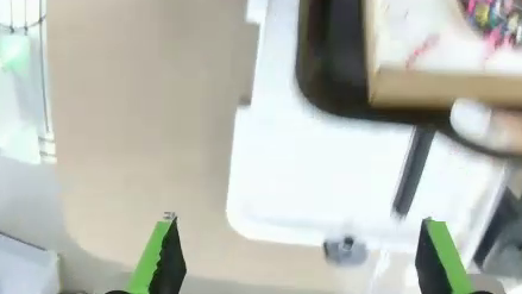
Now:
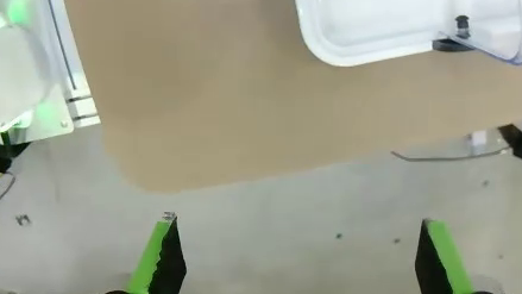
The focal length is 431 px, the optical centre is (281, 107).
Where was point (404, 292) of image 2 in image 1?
out of view
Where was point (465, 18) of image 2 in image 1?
[348, 241]
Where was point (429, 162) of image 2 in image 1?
hidden
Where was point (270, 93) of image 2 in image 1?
[191, 227]
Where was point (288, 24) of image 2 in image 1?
[218, 190]
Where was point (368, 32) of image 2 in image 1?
[276, 215]
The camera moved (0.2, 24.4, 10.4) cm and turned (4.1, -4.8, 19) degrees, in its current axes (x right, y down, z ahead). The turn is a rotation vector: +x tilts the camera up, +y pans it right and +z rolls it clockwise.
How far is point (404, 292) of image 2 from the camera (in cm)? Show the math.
Match in image 1: out of view, so can't triangulate
Depth by eye ≈ 175.3 cm
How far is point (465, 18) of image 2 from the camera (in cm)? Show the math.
Match in image 1: (348, 241)
Lens distortion: too large to triangulate
Depth by eye ≈ 38.6 cm
